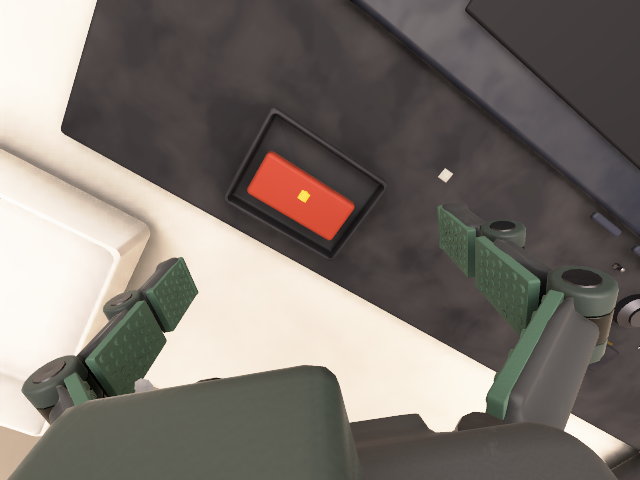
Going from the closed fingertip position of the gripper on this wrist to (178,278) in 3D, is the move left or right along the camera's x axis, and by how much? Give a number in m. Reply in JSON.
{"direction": "left", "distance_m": 0.069}

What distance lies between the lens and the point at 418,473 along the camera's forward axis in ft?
0.131

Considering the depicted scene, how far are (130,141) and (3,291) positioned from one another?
0.585ft

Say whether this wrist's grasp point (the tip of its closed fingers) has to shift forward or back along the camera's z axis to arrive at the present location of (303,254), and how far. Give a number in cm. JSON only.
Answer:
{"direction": "forward", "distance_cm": 7.9}

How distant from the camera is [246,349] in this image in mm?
306

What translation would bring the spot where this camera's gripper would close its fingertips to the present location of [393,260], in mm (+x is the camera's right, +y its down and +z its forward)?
(65, 10, 82)

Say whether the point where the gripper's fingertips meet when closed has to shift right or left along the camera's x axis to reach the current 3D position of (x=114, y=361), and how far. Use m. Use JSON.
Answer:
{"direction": "left", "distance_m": 0.070}

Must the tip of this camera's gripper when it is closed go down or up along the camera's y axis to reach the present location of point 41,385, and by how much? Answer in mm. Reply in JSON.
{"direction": "down", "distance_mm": 39}

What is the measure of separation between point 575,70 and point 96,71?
0.957ft

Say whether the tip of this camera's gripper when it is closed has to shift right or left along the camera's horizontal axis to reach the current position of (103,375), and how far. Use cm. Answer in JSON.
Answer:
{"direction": "left", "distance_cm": 7.0}

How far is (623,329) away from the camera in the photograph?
11.30 inches

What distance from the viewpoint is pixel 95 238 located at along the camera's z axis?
196mm

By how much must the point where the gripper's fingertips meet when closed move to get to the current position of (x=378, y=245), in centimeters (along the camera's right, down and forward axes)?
(5.1, -0.2, 7.6)

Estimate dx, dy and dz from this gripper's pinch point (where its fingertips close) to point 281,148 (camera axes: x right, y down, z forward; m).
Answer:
(-0.020, -0.067, 0.035)

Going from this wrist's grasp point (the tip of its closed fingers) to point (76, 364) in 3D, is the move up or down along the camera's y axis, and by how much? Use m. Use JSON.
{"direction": "down", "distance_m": 0.035}

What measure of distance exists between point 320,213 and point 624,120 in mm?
202

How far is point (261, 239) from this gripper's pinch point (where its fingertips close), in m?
0.084

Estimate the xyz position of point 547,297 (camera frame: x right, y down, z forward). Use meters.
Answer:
(0.064, 0.016, 0.088)

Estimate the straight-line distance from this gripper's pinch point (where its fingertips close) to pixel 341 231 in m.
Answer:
0.066

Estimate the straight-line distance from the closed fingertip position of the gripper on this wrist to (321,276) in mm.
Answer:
103
